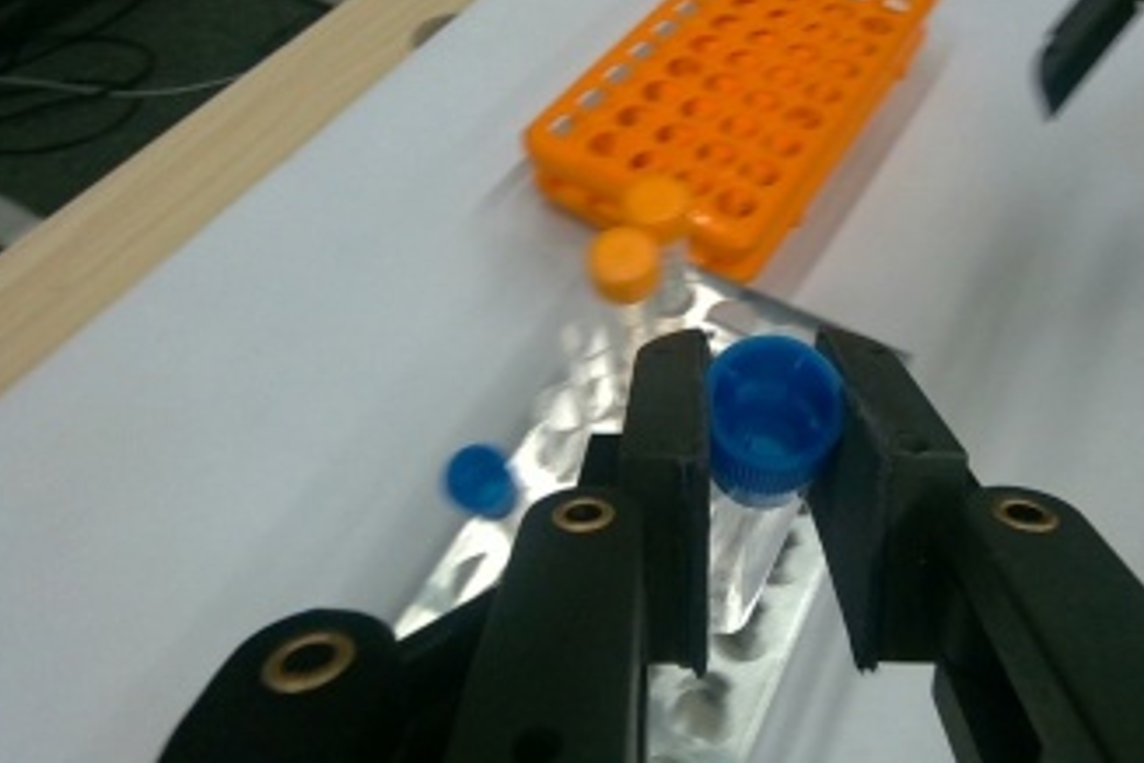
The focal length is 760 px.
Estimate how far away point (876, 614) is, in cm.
8.0
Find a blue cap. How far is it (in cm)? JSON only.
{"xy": [774, 383], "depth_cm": 10.1}
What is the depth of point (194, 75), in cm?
143.7
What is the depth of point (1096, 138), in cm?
43.5
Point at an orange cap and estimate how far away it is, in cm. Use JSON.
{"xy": [624, 246], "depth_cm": 21.6}
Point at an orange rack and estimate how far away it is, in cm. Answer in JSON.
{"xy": [729, 103], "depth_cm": 37.0}
